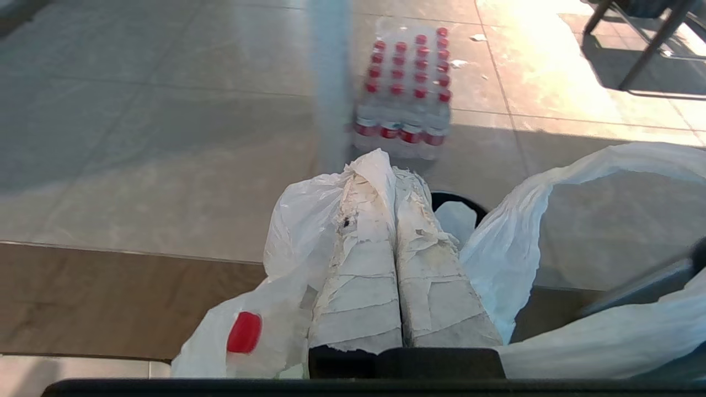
Which object lies further away from the lens, the surface at (53, 166) or the surface at (167, 97)?

The surface at (167, 97)

Where along the depth axis is the surface at (208, 93), counting from the camera?

118.7 centimetres

i need the depth for the surface at (260, 129)

108.9 centimetres

For this image, determine the depth of the surface at (522, 74).

137.2 centimetres

